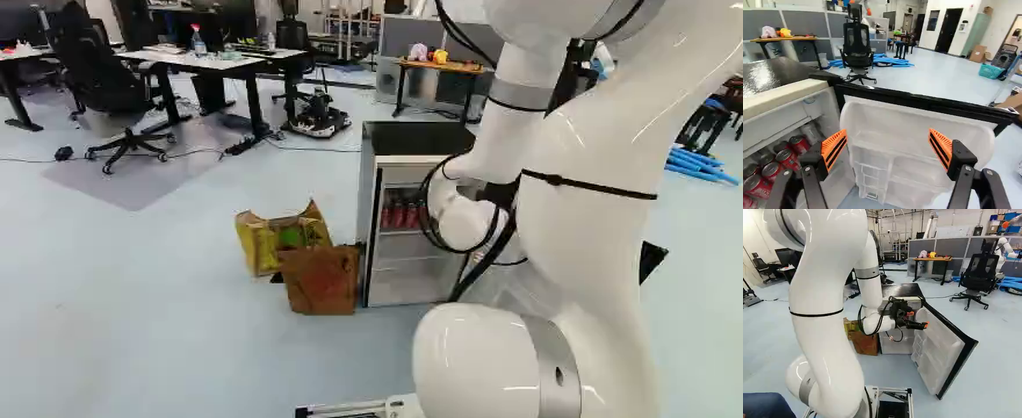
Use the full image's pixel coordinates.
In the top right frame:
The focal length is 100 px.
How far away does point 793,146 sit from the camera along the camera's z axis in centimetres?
45.4

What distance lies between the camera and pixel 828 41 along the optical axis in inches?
99.83

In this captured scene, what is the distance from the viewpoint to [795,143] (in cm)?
45.2

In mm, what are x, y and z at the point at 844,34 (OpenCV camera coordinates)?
(-598, -1061, 1470)

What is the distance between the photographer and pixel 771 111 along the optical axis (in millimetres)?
210

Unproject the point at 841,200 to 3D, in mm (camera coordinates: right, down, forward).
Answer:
(-295, 606, 671)

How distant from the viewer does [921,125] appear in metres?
0.28

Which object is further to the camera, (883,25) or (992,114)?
(883,25)

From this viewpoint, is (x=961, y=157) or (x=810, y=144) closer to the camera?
(x=961, y=157)

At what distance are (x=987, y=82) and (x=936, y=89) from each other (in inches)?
67.81

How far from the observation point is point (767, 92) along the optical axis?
8.46 inches

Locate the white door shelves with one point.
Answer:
(904, 131)

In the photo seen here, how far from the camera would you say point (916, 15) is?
23.548ft

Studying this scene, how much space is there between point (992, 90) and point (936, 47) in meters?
4.89

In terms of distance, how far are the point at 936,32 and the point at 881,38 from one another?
4595 millimetres

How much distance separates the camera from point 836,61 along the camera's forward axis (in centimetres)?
277.1

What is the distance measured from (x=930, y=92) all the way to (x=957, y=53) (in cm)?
482.8

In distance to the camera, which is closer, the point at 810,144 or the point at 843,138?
the point at 843,138
